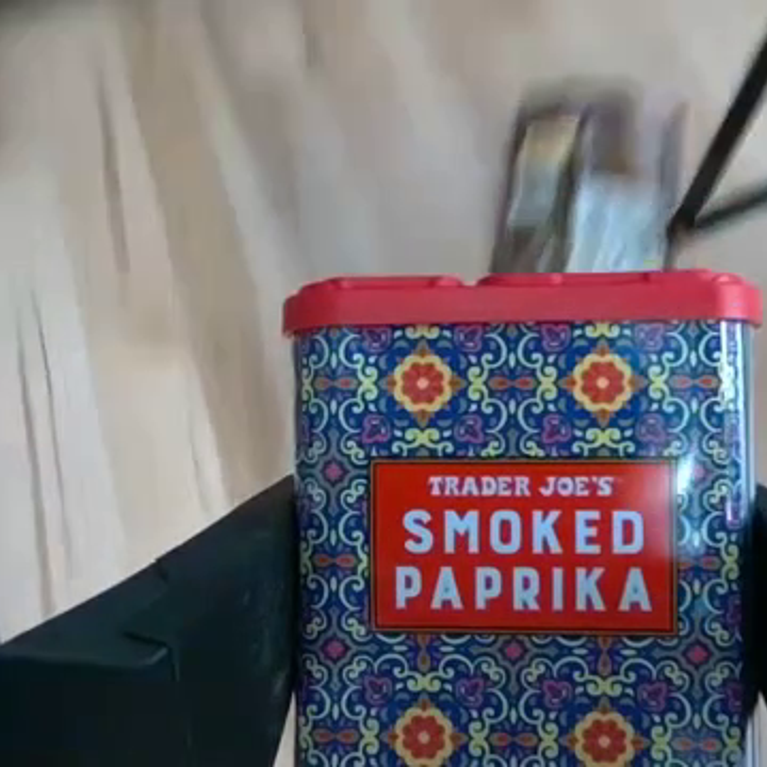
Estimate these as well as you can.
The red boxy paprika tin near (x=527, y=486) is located twenty-nine millimetres from the end effector's fingertips.
